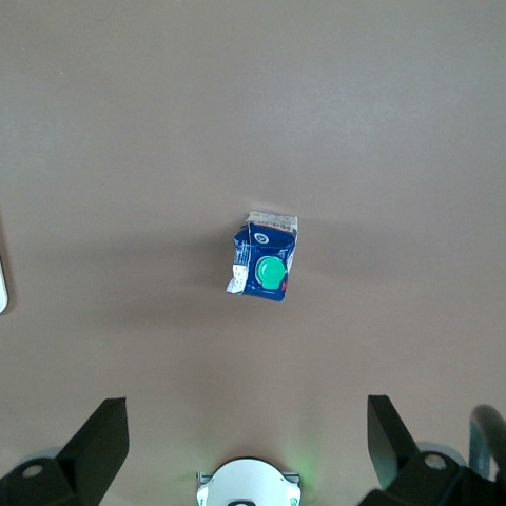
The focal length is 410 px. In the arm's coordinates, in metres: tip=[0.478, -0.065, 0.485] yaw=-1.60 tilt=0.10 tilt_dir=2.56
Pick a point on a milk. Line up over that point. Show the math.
Milk: at (267, 272)
Where the gripper would land: (275, 257)
Gap right in the image ≈ -0.010 m
Gap up in the image ≈ -0.015 m
Image right, in the arm's axes = (cos(yaw), sin(yaw)) = (cos(-1.60), sin(-1.60)) = (-0.029, -1.000)
Image up, in the arm's axes = (-sin(yaw), cos(yaw)) = (1.000, -0.029)
Move = gap right × image right + gap up × image up = -0.010 × (-0.029, -1.000) + (-0.015) × (1.000, -0.029) = (-0.015, 0.010) m
Target = tip + move = (0.478, -0.065) + (-0.015, 0.010) = (0.463, -0.055) m
Distance to move = √((-0.015)² + 0.010²) = 0.018 m
Lined up before the move (within 0.02 m)? 0.018 < 0.02, so yes
